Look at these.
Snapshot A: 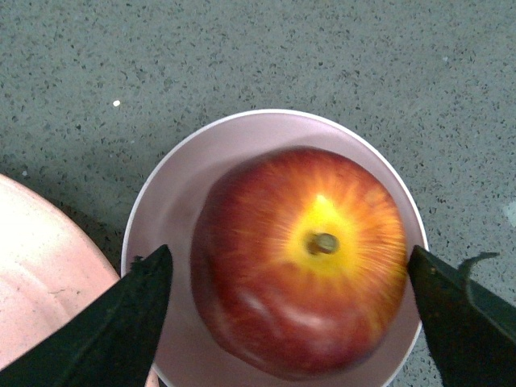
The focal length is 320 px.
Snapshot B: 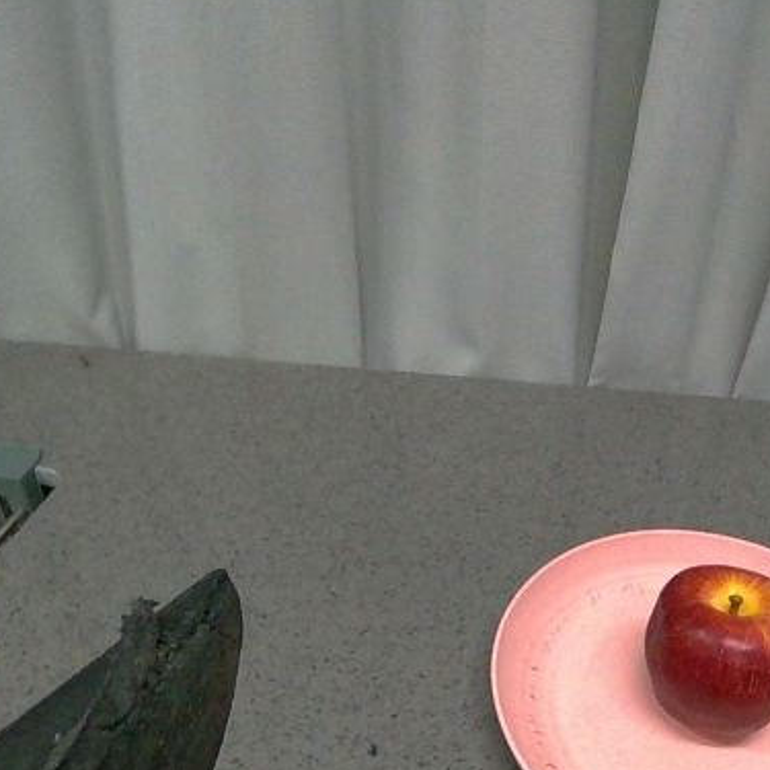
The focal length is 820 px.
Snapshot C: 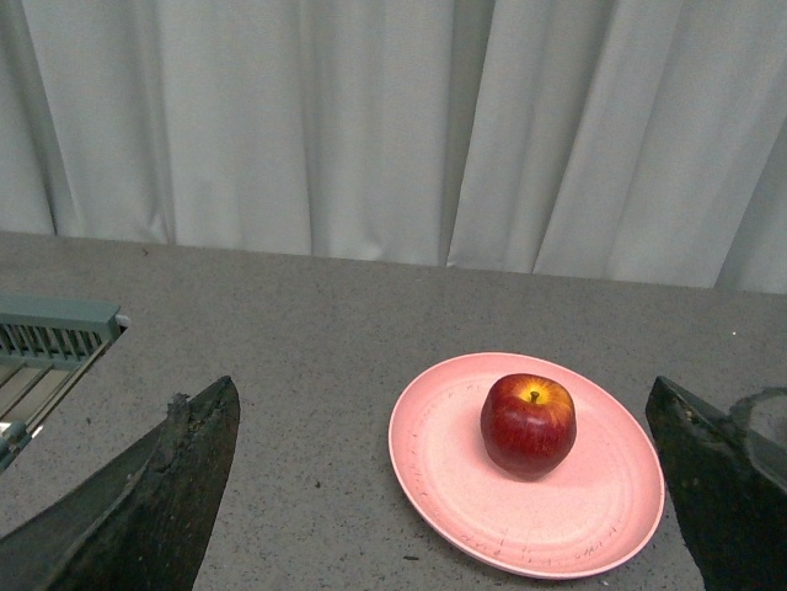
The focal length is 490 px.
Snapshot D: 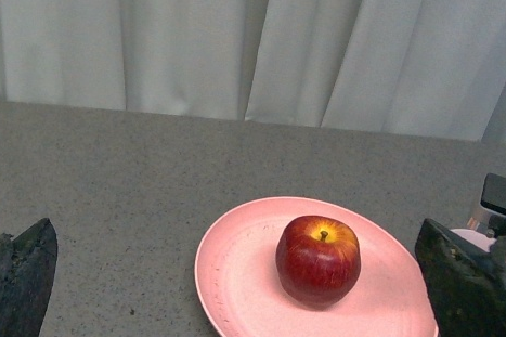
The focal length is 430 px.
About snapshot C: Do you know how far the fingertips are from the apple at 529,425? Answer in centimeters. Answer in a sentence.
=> From the end effector fingertips to the apple at 529,425 it is 29.8 cm.
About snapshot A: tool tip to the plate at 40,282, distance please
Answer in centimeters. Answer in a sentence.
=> Measured at the fingertips, my distance to the plate at 40,282 is 10.6 cm.
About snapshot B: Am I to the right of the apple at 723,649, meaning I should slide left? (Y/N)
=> N
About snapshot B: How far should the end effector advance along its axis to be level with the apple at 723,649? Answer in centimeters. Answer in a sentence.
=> Looking down the gripper's axis, the fingertips are behind the apple at 723,649 by 19.9 cm.
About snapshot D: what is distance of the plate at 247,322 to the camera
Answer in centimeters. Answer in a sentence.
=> Measured from the camera, the plate at 247,322 is 39.4 cm away.
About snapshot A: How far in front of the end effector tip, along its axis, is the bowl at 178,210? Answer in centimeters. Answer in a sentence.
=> The forward distance from the fingertips along the gripper's pointing direction to the bowl at 178,210 is 3.4 cm.
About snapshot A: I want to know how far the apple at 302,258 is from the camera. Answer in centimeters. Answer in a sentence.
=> Looking through the camera, the apple at 302,258 is about 9.2 cm away.
